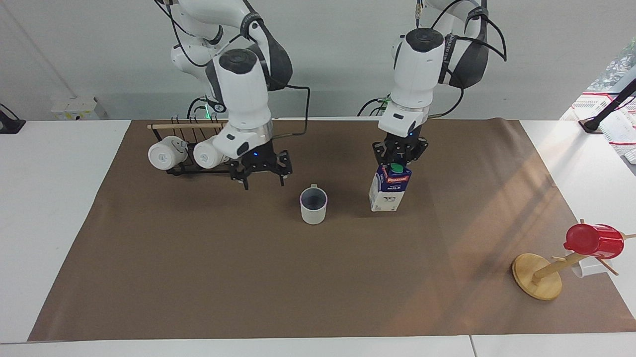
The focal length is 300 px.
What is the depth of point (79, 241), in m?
0.920
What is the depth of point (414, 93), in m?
0.605
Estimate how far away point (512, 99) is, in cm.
201.3
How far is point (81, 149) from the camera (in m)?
1.136
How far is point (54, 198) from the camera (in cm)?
100.4
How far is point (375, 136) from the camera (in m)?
1.207
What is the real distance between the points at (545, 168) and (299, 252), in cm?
95.5
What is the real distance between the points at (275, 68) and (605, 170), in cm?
127.6
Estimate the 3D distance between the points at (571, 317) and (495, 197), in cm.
39.0
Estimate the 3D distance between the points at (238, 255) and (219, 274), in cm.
7.3
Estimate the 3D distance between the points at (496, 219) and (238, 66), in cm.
91.5
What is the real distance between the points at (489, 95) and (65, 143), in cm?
226.0
